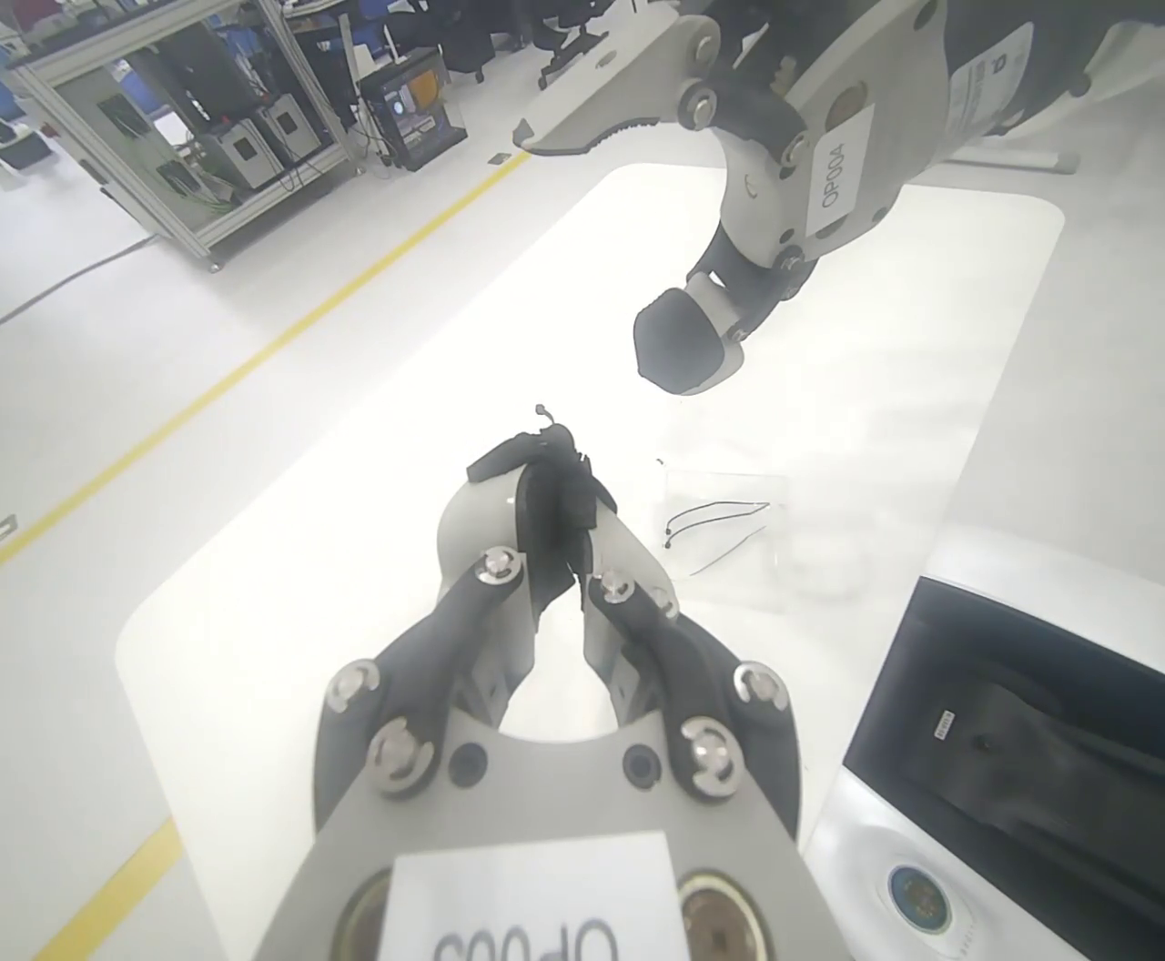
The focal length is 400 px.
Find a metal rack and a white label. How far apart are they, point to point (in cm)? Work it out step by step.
Metal rack: at (127, 188), depth ~ 215.1 cm
White label: at (584, 899), depth ~ 4.8 cm
Gap across the image ~ 278.3 cm
Depth gap = 215.1 - 4.8 = 210.3 cm
Straight-line distance = sqrt(gap across the image**2 + depth gap**2) = sqrt(278.3**2 + 210.3**2) = 348.8 cm
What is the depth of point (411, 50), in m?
2.648
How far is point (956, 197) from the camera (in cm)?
48.5
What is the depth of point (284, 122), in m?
2.404
